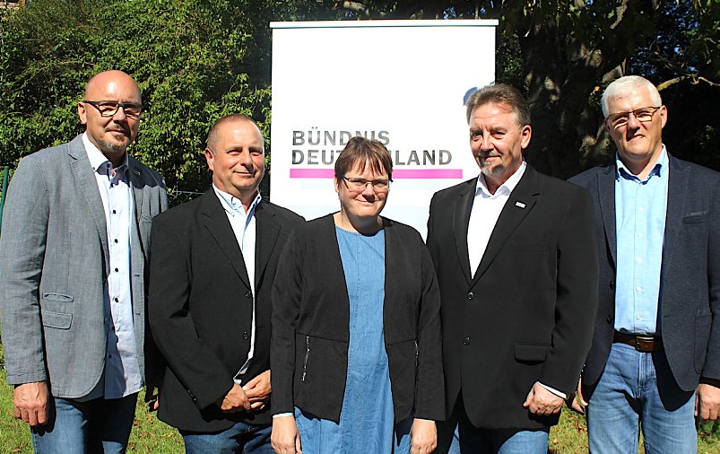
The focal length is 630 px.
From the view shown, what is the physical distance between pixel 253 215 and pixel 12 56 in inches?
393

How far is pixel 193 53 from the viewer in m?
10.6

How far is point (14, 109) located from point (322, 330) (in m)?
10.0

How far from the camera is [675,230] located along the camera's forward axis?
7.82 feet

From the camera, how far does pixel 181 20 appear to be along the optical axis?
420 inches

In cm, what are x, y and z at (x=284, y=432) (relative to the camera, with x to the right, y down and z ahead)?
(-26, 71, 216)

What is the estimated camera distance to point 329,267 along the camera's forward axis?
2.20 meters

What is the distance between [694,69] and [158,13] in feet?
30.6

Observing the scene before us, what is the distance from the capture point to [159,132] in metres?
9.63

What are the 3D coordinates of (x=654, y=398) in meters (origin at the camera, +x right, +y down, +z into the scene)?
(1.13, 0.66, 2.40)

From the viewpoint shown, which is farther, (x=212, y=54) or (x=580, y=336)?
(x=212, y=54)

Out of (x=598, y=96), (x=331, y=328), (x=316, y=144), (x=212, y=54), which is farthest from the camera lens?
(x=212, y=54)

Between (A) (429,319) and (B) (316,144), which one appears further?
(B) (316,144)

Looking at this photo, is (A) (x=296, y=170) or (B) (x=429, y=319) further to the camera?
(A) (x=296, y=170)

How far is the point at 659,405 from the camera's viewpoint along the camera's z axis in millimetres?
2401

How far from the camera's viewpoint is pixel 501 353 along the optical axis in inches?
89.8

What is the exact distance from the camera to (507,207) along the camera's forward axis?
91.2 inches

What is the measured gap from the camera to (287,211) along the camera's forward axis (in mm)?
2615

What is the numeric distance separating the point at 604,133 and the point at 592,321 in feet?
19.8

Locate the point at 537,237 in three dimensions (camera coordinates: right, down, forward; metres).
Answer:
(0.64, 0.04, 2.26)

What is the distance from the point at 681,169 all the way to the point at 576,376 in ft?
3.09

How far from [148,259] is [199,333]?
0.41 m

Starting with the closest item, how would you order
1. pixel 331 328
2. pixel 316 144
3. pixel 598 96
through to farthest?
pixel 331 328, pixel 316 144, pixel 598 96
